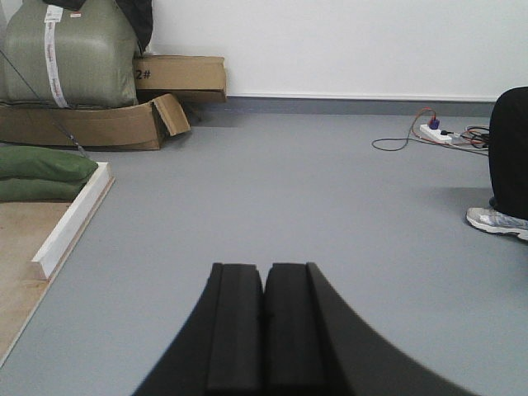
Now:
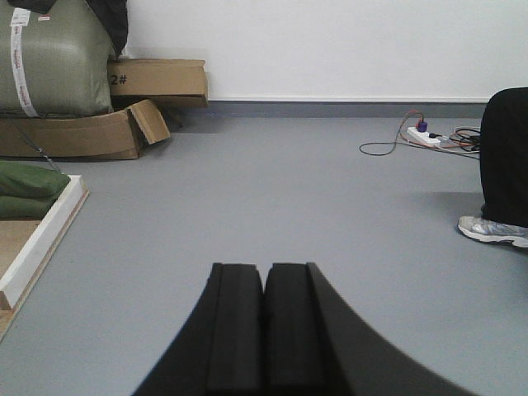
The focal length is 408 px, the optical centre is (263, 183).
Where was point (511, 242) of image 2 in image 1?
[517, 234]
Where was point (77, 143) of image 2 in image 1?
[103, 134]
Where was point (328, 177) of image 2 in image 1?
[341, 170]
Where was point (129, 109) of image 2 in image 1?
[152, 102]
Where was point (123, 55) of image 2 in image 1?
[147, 52]
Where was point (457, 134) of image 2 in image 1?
[469, 131]
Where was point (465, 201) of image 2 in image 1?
[475, 196]
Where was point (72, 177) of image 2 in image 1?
[99, 164]
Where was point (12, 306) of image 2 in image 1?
[47, 277]
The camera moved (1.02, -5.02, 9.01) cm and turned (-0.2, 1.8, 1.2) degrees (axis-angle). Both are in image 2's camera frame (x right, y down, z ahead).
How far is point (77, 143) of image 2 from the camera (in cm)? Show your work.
Match in image 1: (103, 134)
Lens distortion: small
With the camera's turn undone = (103, 134) rotated by (0.2, -1.8, -1.2) degrees = (87, 135)
Shift in x = 87 - 77 = 10 px
Pixels from centre = 87 - 263 = -176 px
Depth = (focal length × move right - pixels from centre × move ahead) / shift = (408 × 1.02 - (-176) × 9.01) / 10 = (416.16 - (-1585.76)) / 10 = 2001.92 / 10 = 200.2 cm
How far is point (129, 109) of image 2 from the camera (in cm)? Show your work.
Match in image 1: (152, 102)
Lens distortion: small
With the camera's turn undone = (152, 102) rotated by (0.2, -1.8, -1.2) degrees = (136, 102)
Shift in x = 136 - 129 = 7 px, too small to triangulate
Depth by eye ≈ 198.8 cm
